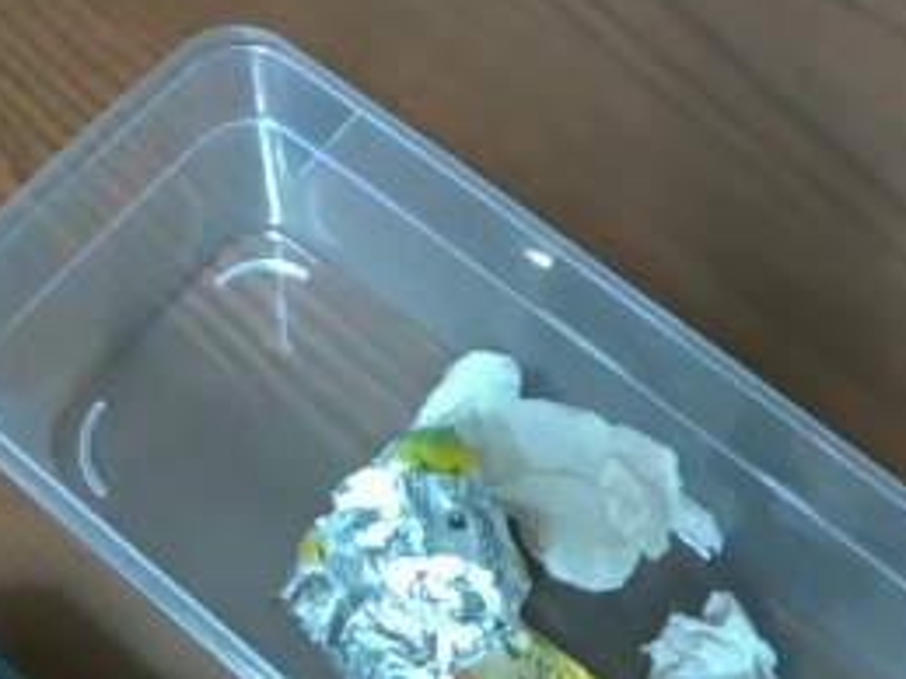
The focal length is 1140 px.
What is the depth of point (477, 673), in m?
0.324
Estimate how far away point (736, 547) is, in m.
0.354
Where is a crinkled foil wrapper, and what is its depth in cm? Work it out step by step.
Location: (407, 593)
Opposite edges: (322, 646), (492, 505)
Apparent size = √((492 - 322)² + (646 - 505)²) = 221 px
Real size ≈ 6.5 cm
Depth = focal length · real size / apparent size = 1140 · 6.5 / 221 = 33.5 cm
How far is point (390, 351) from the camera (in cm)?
38.5
